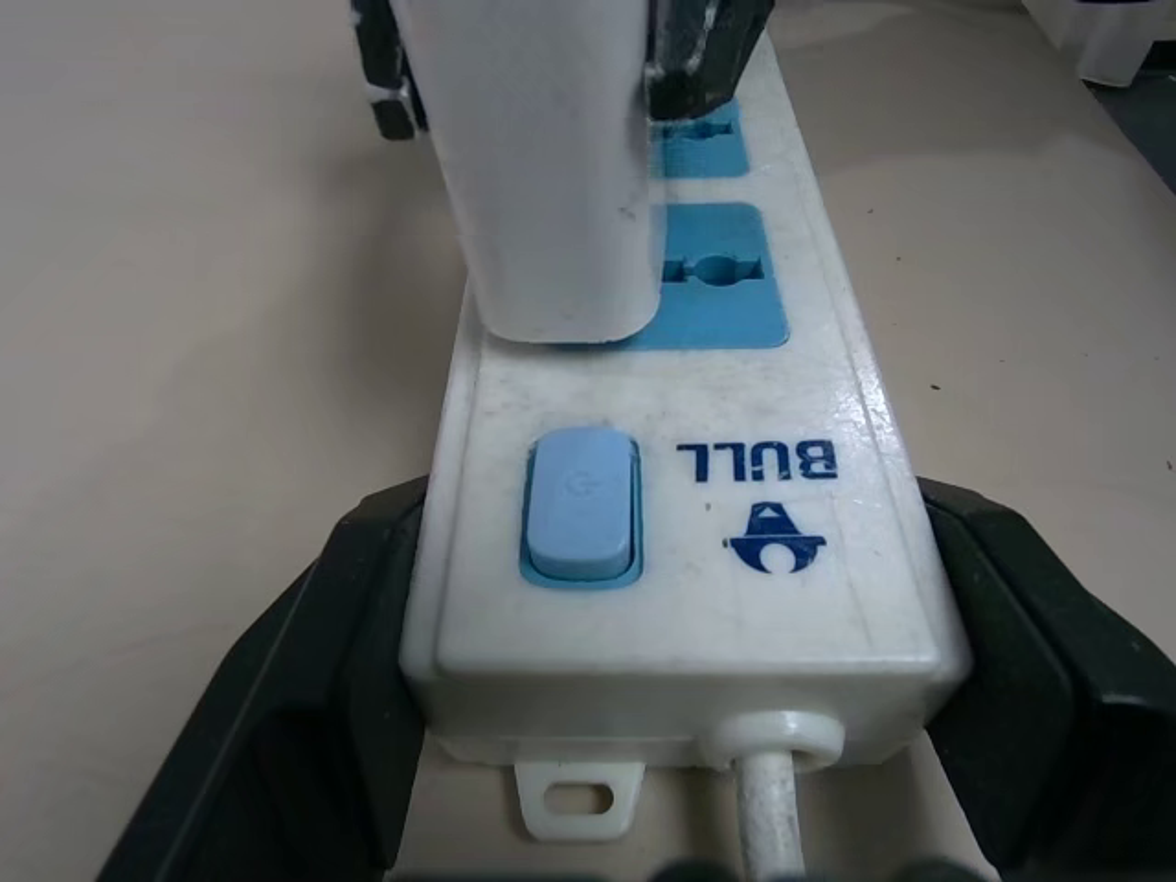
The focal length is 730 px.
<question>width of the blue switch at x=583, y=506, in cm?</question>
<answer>1.1cm</answer>
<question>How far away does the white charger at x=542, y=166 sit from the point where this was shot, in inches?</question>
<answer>2.7in</answer>
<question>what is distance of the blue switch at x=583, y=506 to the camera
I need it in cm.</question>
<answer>7.7cm</answer>
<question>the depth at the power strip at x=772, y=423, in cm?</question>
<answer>8.7cm</answer>
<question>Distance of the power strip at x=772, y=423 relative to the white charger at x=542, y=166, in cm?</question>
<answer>4.0cm</answer>
